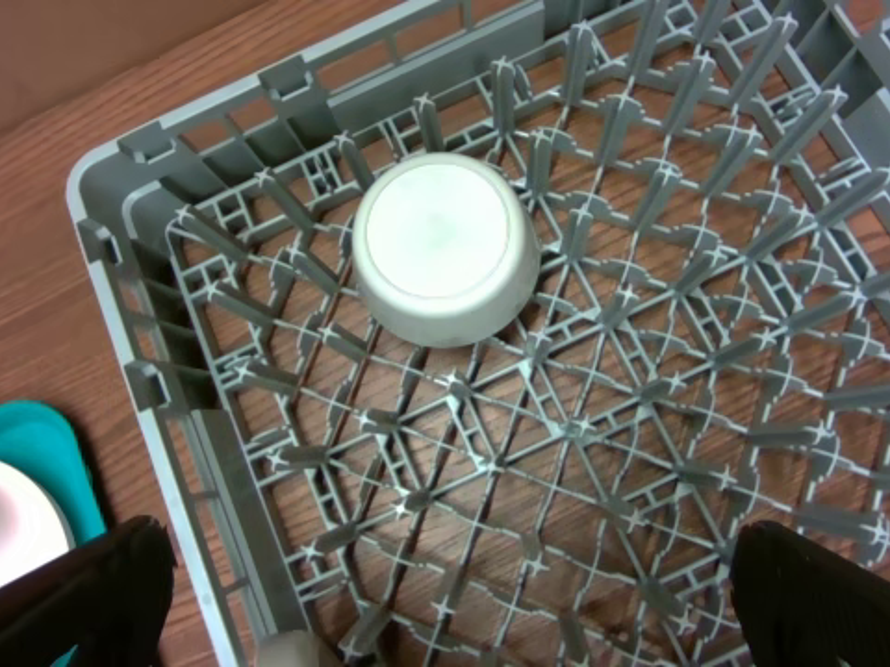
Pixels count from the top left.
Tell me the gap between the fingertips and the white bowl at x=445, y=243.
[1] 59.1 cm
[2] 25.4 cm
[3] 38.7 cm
[2]
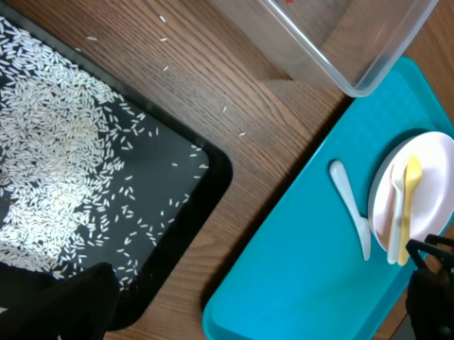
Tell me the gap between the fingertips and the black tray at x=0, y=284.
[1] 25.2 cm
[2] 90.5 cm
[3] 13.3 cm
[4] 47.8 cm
[1]
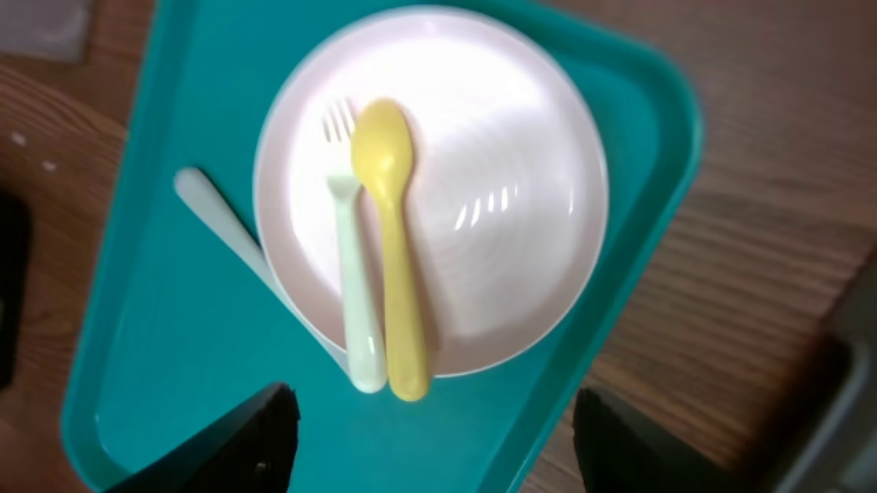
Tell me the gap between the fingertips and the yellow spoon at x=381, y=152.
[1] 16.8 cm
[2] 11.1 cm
[1]
